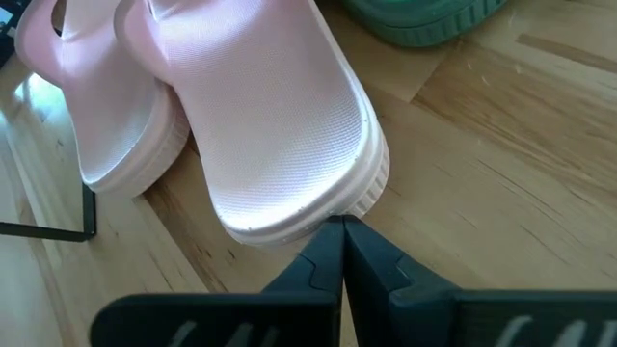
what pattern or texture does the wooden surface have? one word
grain
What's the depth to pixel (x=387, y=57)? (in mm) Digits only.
156
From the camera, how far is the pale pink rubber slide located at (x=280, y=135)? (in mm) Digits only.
131
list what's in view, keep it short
two pink shoes, green object, black gripper, thin black frame, wooden surface
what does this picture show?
A black gripper is right up against the end of one of two pale pink rubber-looking shoes on a wooden surface, with part of a green object at the top.
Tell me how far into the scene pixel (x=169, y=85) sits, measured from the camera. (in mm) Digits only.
178
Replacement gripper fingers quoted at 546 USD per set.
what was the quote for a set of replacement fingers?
546 USD
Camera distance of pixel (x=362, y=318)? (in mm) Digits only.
77
